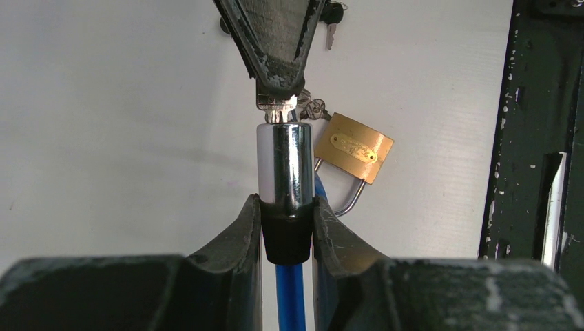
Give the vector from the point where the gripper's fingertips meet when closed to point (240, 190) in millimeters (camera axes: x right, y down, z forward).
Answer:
(-55, 8, 171)

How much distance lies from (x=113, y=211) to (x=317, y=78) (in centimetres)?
27.6

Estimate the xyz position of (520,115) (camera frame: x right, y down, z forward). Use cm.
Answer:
(22.4, -5.0, 28.9)

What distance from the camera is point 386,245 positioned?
29.3 centimetres

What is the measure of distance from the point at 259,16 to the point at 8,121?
43.9 cm

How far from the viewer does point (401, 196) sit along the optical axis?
0.973 ft

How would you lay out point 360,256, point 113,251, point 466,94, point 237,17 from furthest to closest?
point 113,251
point 466,94
point 237,17
point 360,256

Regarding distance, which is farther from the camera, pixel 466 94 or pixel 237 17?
pixel 466 94

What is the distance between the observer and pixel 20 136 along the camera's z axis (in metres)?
0.365

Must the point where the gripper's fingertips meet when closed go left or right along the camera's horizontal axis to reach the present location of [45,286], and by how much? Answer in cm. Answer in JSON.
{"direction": "left", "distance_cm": 2.6}

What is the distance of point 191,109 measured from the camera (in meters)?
0.340

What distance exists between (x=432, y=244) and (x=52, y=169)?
0.437 meters

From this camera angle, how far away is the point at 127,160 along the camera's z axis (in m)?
0.342

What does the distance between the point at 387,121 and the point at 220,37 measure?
0.215m

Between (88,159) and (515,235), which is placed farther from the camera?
(88,159)

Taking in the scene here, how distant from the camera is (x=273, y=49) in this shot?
0.350 ft

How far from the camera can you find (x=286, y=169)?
0.120m

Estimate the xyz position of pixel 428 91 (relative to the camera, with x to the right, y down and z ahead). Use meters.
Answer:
(0.140, -0.078, 0.306)

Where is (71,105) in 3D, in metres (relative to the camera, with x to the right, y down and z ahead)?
(-0.273, -0.075, 0.361)

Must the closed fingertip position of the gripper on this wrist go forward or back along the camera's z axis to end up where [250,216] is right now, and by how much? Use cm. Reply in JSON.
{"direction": "back", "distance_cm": 3.9}

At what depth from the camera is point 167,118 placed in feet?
1.122

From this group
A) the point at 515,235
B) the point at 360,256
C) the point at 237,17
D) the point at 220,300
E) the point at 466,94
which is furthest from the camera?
the point at 466,94

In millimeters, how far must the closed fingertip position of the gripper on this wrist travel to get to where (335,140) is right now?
160

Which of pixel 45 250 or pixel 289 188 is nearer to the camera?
pixel 289 188

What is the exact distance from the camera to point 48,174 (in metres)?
0.354

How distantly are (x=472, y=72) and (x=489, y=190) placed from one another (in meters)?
0.122

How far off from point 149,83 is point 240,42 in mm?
294
